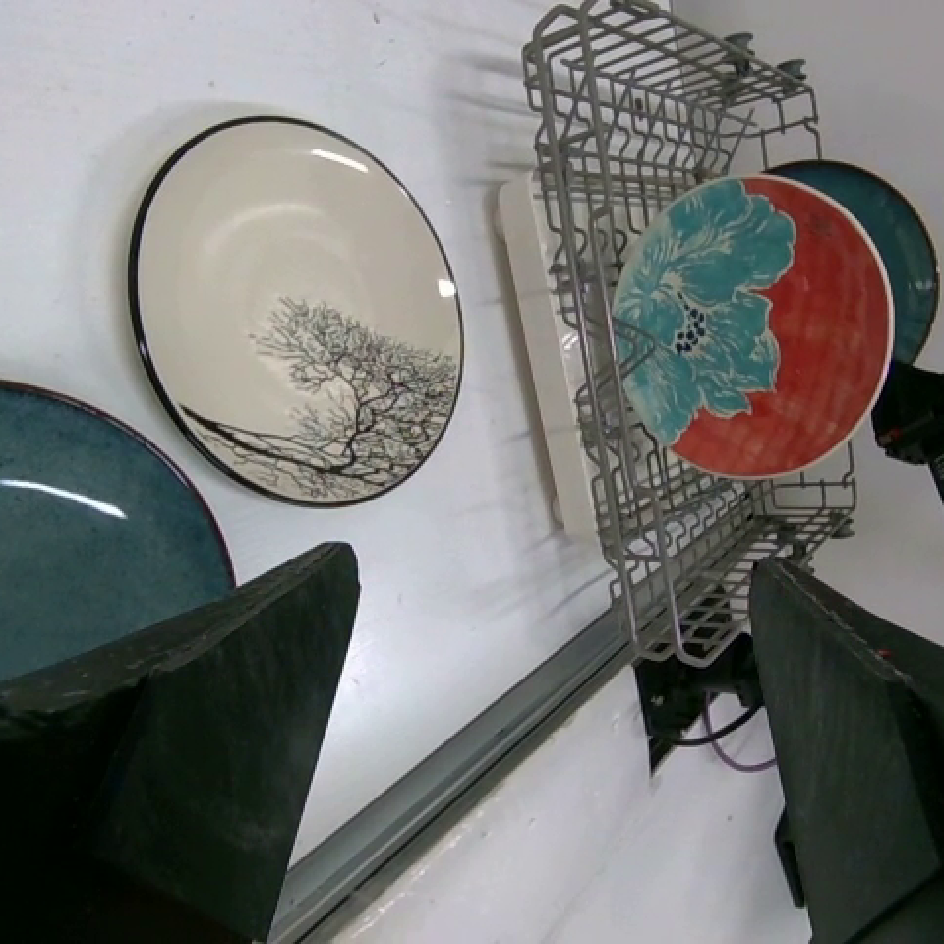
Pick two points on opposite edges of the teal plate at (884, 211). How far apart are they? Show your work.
Actual size ~ 16.1 cm
Edge pixels: (821, 161), (931, 324)
Apparent size = sqrt((931 - 821)**2 + (324 - 161)**2) = 197 px
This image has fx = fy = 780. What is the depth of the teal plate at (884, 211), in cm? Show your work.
Depth = focal length * actual size / apparent size = 780 * 16.1 / 197 = 63.7 cm
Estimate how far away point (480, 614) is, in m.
0.561
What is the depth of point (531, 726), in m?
0.608
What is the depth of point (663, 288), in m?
0.598
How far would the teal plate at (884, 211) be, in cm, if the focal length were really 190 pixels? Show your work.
Depth = focal length * actual size / apparent size = 190 * 16.1 / 197 = 15.5 cm
